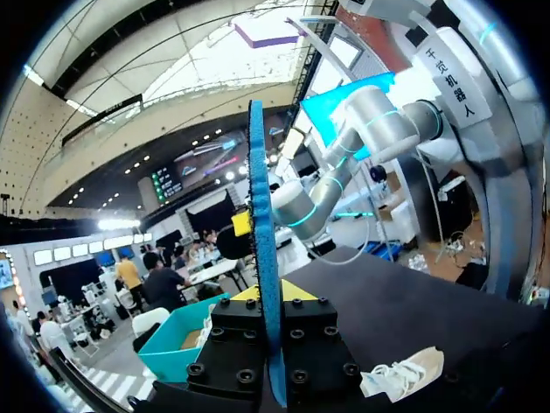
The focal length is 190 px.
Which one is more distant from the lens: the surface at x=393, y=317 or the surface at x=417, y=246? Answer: the surface at x=417, y=246
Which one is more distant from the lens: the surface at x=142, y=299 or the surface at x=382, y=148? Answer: the surface at x=142, y=299
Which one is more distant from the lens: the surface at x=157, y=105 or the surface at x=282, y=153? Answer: the surface at x=282, y=153
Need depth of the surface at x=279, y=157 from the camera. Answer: 21.4 feet
